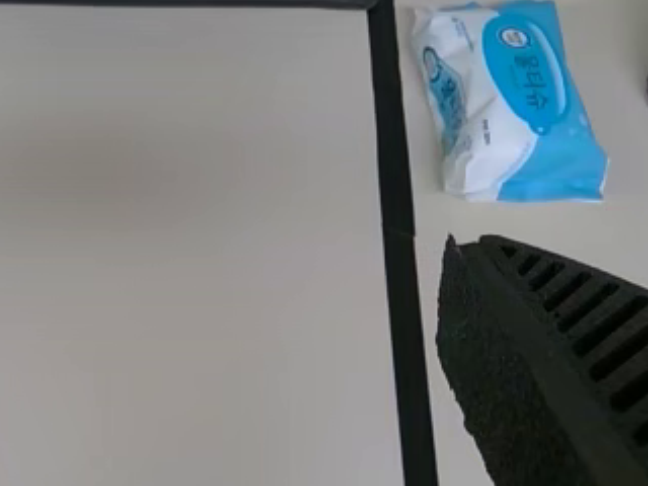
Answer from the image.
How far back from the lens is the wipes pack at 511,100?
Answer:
Somewhere near 45.9 centimeters.
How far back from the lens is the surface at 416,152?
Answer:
Somewhere near 50.3 centimeters.
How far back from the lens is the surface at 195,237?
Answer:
Somewhere near 46.2 centimeters.
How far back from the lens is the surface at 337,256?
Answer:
Somewhere near 46.9 centimeters.
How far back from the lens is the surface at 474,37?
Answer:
Somewhere near 47.7 centimeters.
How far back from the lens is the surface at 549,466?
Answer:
Somewhere near 8.4 centimeters.
